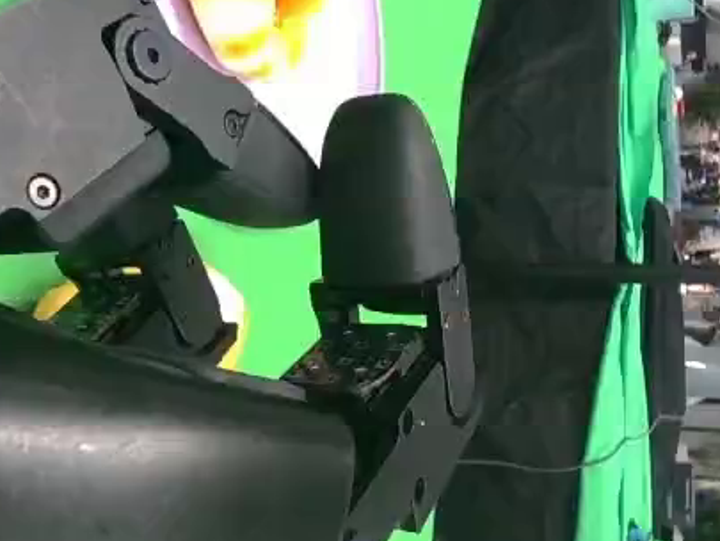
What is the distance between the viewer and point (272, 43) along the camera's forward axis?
1.066 ft

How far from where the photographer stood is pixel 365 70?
0.43 metres

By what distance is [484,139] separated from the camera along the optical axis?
108.3 centimetres

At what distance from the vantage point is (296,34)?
341 mm

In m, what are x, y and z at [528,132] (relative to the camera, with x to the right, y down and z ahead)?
(0.256, -0.209, 1.055)

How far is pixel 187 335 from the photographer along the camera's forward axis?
0.14 m

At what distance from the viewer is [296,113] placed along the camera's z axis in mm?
368

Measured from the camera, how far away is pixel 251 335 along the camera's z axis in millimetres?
341

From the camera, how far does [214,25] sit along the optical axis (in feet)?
0.94

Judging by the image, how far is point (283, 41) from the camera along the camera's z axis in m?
0.33

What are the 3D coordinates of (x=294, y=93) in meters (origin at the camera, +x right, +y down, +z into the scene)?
(-0.035, -0.094, 0.370)
